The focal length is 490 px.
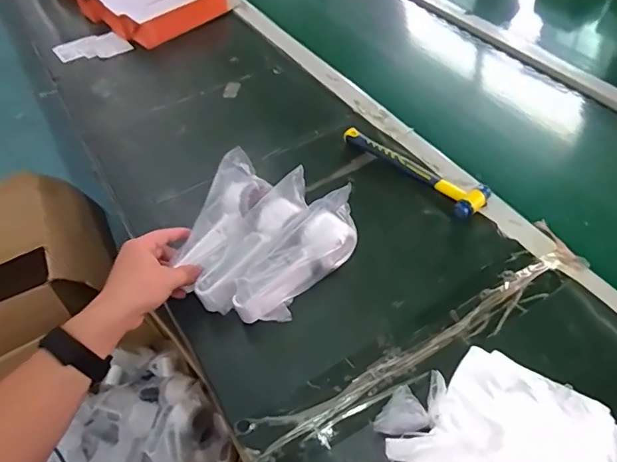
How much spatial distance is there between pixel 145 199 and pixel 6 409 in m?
0.37

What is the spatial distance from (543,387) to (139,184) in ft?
2.05

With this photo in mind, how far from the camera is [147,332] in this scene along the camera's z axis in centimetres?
111.6

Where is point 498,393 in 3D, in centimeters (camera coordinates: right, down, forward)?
(17.2, 14.7, 41.9)

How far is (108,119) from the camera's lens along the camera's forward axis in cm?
90.1

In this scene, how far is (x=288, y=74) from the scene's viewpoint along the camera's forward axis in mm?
941

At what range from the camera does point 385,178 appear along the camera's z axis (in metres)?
0.71

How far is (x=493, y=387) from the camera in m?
0.42

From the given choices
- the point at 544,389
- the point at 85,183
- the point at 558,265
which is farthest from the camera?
the point at 85,183

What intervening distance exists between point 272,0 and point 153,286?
1498 mm

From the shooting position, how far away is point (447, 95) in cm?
194.3

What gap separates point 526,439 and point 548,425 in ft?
0.08

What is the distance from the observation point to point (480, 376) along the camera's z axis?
43.2 centimetres

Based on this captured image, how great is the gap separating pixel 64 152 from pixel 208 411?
166.2cm

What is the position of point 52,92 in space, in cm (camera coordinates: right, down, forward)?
(-117.7, -63.7, 243.5)

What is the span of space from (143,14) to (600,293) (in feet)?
3.19

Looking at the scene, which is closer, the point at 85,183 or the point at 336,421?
the point at 336,421

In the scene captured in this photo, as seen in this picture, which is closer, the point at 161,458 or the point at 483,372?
the point at 483,372

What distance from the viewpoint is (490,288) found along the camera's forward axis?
21.80 inches

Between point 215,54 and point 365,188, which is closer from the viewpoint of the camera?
point 365,188

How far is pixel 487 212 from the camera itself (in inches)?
24.98

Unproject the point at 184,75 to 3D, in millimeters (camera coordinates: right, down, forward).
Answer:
(-231, -293, 973)

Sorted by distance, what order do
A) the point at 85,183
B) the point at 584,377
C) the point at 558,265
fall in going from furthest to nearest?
the point at 85,183
the point at 558,265
the point at 584,377
